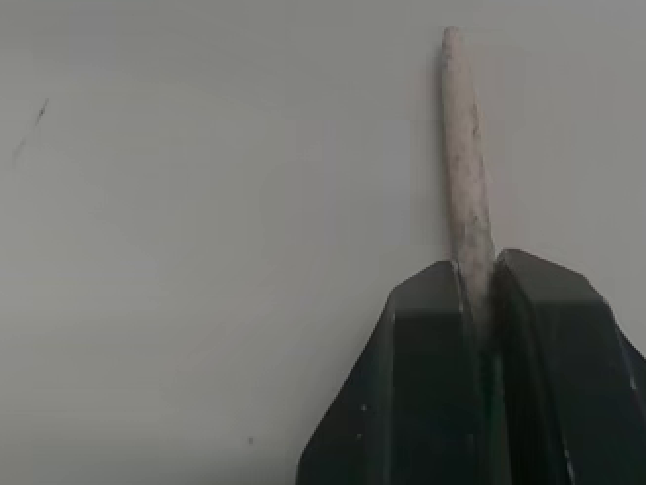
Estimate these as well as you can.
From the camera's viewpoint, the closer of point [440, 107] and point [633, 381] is point [633, 381].
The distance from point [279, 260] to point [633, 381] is 0.053 m.
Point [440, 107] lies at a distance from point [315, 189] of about 0.023 m.
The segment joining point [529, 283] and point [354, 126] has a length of 0.044 m.
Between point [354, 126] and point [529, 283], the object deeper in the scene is point [354, 126].
